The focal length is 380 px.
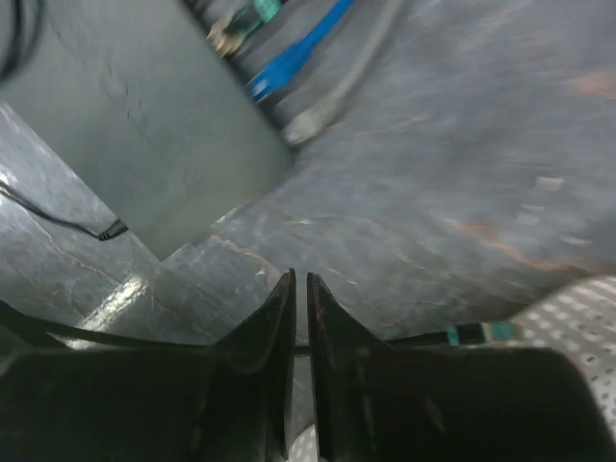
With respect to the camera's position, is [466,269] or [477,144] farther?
[466,269]

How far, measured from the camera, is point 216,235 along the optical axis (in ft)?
0.786

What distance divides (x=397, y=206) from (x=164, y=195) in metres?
0.136

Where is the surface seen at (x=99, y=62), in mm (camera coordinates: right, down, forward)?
(-98, -80, 176)

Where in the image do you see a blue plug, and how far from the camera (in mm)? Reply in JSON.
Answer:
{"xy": [288, 60], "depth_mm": 185}

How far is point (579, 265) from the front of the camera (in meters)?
0.248

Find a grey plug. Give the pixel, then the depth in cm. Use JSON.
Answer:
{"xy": [322, 115], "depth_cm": 21.1}

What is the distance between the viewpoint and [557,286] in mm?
255

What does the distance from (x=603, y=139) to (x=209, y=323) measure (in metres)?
0.274

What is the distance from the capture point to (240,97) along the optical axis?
18.3 cm

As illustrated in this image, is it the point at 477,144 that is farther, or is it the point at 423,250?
the point at 423,250

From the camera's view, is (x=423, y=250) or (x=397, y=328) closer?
(x=423, y=250)

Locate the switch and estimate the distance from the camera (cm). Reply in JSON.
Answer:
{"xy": [144, 125], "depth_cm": 18.8}

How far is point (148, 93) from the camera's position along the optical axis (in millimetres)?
182

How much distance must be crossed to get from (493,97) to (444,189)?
0.185 feet

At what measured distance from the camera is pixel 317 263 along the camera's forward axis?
0.247 m

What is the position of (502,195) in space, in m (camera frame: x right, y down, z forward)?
(0.121, -0.022, 0.229)

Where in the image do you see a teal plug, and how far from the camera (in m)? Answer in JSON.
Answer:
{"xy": [241, 21], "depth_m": 0.179}

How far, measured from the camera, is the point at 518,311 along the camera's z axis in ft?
0.859

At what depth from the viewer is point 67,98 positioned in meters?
0.182
